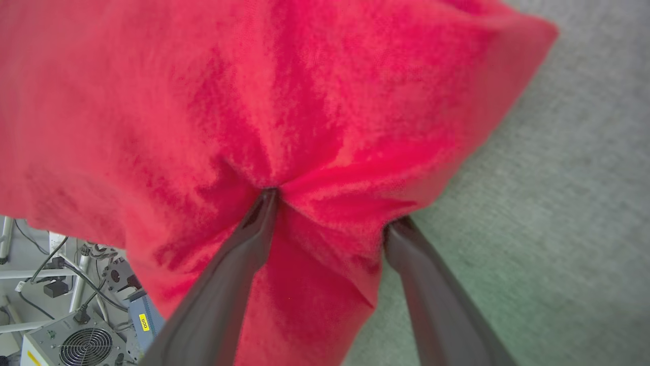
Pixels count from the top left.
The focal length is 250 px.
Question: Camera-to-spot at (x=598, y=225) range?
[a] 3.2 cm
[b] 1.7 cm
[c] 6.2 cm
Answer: c

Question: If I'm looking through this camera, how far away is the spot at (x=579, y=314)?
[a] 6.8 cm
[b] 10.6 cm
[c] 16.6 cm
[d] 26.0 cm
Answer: a

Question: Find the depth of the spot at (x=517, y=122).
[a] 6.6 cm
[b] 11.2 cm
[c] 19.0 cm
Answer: a

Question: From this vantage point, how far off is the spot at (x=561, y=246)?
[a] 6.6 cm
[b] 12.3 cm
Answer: a

